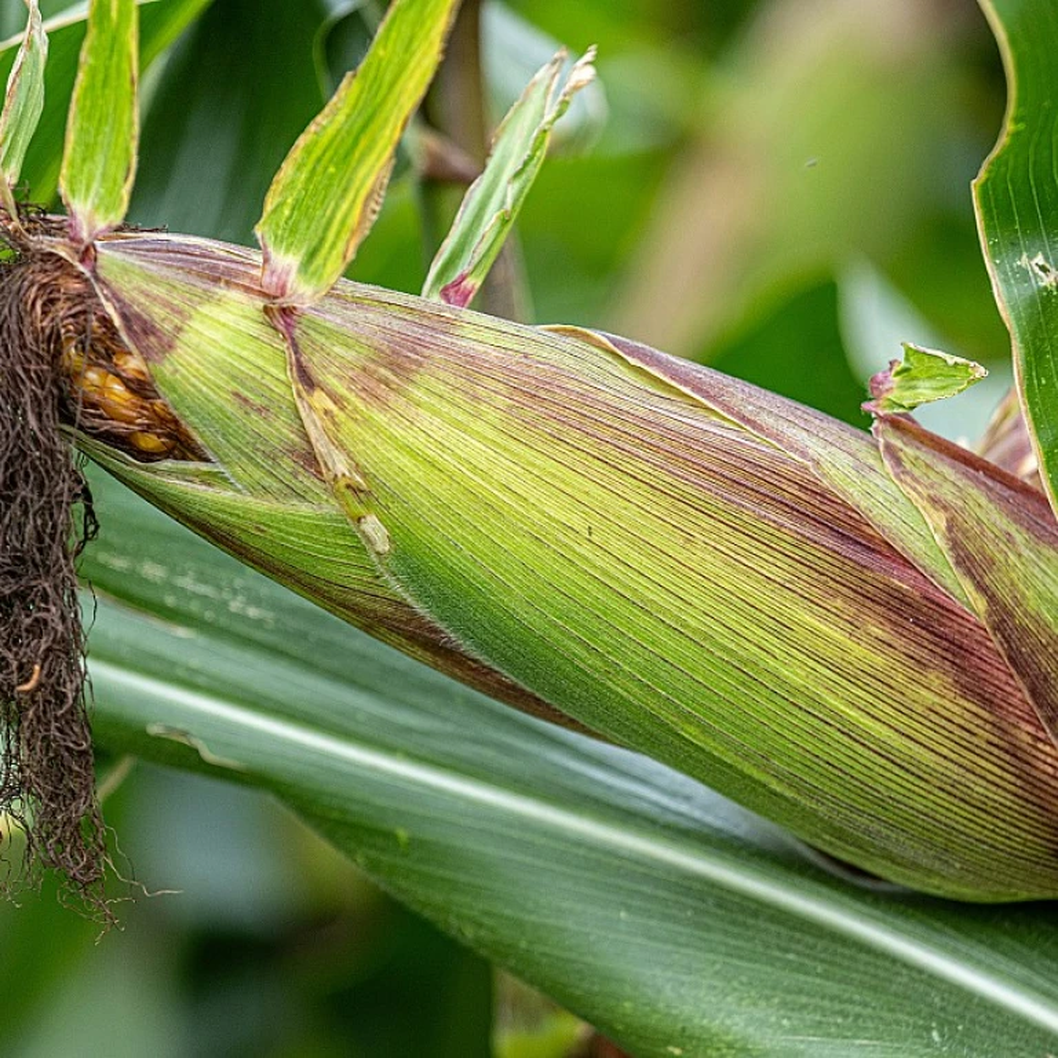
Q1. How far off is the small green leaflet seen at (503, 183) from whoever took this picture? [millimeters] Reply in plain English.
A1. 303 millimeters, roughly.

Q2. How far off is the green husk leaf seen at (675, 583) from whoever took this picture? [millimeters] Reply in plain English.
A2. 278 millimeters, roughly.

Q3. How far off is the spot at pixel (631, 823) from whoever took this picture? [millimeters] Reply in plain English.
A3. 357 millimeters, roughly.

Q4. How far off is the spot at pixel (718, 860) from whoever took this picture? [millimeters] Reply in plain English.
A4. 348 millimeters, roughly.

